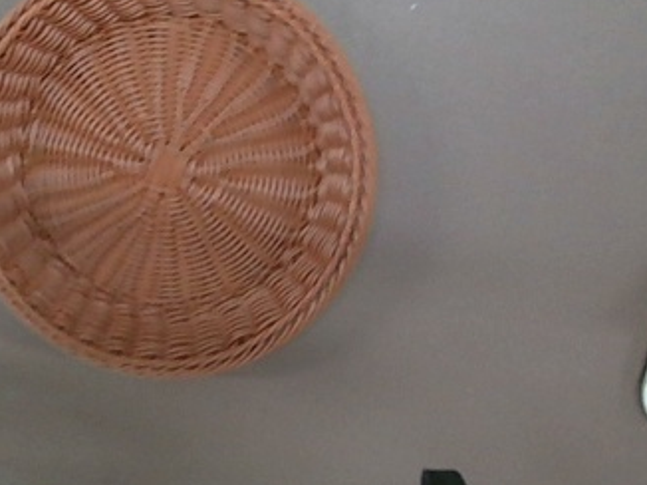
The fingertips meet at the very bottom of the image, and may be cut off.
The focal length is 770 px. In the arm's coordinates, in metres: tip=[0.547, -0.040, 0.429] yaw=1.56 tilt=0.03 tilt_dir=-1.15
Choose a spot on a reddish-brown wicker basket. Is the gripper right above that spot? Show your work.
Reddish-brown wicker basket: pixel (163, 163)
Spot straight below the gripper: (253, 205)
Offset right in the picture ≈ -0.066 m
Offset up in the picture ≈ 0.031 m
Picture right, in the arm's axes = (cos(yaw), sin(yaw)) = (cos(1.56), sin(1.56)) = (0.011, 1.000)
Picture up, in the arm's axes = (-sin(yaw), cos(yaw)) = (-1.000, 0.011)
Move = offset right × picture right + offset up × picture up = -0.066 × (0.011, 1.000) + 0.031 × (-1.000, 0.011) = (-0.032, -0.066) m
Goal = tip + move = (0.547, -0.040) + (-0.032, -0.066) = (0.515, -0.106) m
Distance to move = √((-0.032)² + (-0.066)²) = 0.073 m
Lined up (within 0.02 m)? 0.073 ≥ 0.02, so no
